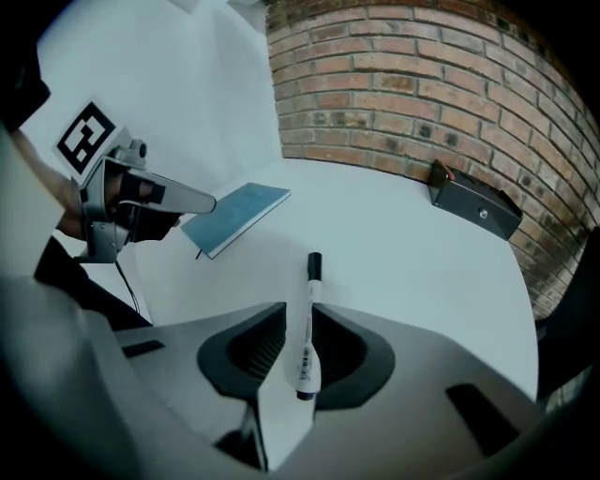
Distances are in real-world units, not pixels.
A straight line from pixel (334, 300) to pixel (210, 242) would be 0.20 m long.
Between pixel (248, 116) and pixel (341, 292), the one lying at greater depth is pixel (248, 116).
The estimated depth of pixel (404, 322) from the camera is 0.11 m.
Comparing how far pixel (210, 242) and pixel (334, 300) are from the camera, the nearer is pixel (334, 300).
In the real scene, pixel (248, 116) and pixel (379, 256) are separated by 0.56 m, point to point.
